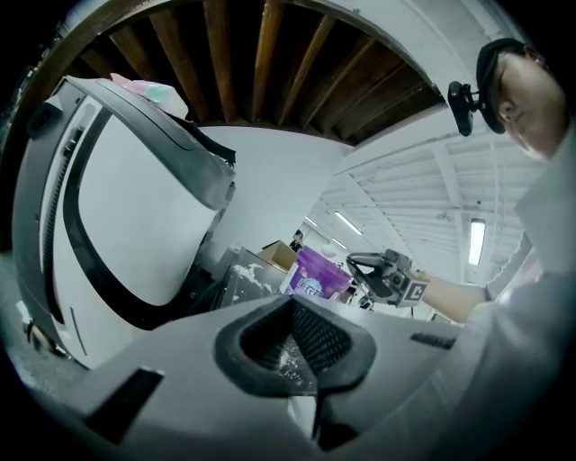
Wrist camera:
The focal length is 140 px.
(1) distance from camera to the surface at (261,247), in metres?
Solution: 1.489 metres.
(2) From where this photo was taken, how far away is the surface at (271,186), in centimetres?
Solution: 141.2 centimetres.
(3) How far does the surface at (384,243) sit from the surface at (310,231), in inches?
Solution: 123.9 inches.
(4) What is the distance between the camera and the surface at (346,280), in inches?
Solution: 11.7 inches.
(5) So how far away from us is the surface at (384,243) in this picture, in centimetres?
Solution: 391.3 centimetres.
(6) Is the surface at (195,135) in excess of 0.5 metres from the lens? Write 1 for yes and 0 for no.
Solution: 0
